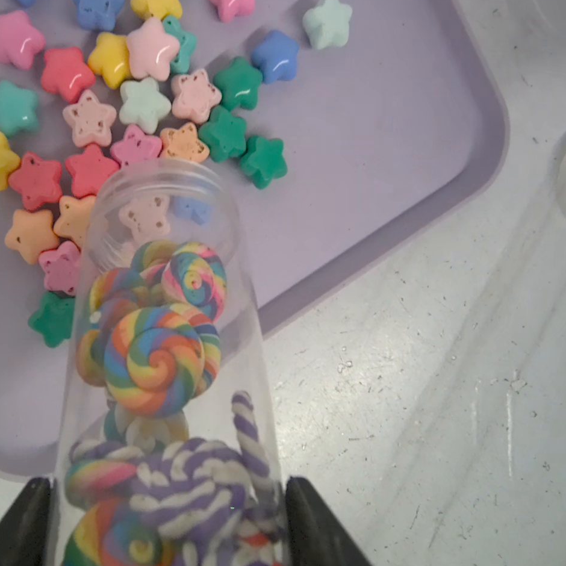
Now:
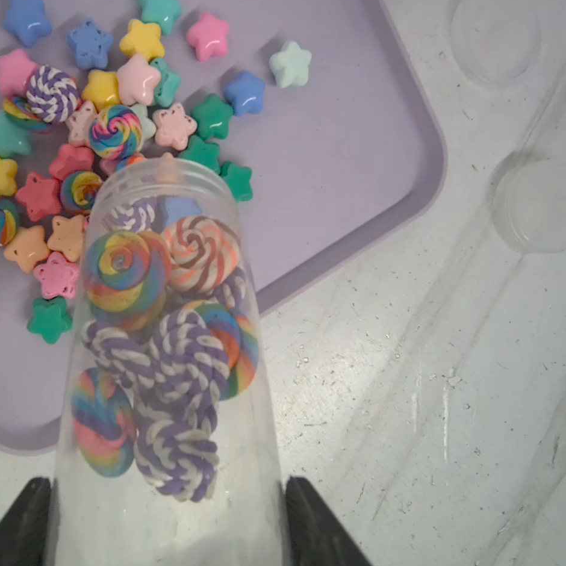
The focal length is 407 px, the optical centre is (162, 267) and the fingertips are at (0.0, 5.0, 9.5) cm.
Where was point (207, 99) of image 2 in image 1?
[232, 62]
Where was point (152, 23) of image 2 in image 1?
out of view
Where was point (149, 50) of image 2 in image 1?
[165, 8]
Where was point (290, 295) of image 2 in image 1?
[329, 290]
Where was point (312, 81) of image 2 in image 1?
[352, 41]
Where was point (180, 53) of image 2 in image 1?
[200, 12]
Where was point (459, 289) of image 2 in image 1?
[522, 280]
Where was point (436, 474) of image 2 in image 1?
[500, 492]
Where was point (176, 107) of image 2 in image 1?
[199, 72]
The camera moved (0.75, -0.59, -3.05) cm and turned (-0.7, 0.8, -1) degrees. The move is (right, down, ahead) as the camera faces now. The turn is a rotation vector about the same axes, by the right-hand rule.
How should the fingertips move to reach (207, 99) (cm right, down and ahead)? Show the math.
In image 1: (232, 62)
Lens distortion: small
Corrected for the turn = (232, 62) rotated by (0.7, -0.8, 1) degrees = (230, 57)
Shift in y = 57 − 99 = -42 px
Pixels from centre = 57 − 267 = -210 px
Depth = (focal length × move down − pixels from centre × move ahead) / shift = (407 × (-0.59) − (-210) × (-3.05)) / (-42) = (-240.13 − 640.5) / (-42) = -880.63 / (-42) = 21.0 cm
Right of the camera ≈ 2.3 cm
Down from the camera ≈ -8.1 cm
From the fingertips = (right, down, depth) − fingertips = (2.3, -8.1, 21.0) − (0.0, 5.0, 9.5) = (2.3, -13.1, 11.5) cm
Between the fingers? no
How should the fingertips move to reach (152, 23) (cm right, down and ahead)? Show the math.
In image 1: out of view, so can't triangulate
Depth by eye ≈ 20.9 cm
Right of the camera ≈ -0.6 cm
Down from the camera ≈ -11.7 cm
From the fingertips = (right, down, depth) − fingertips = (-0.6, -11.7, 20.9) − (0.0, 5.0, 9.5) = (-0.6, -16.7, 11.4) cm
Between the fingers? no
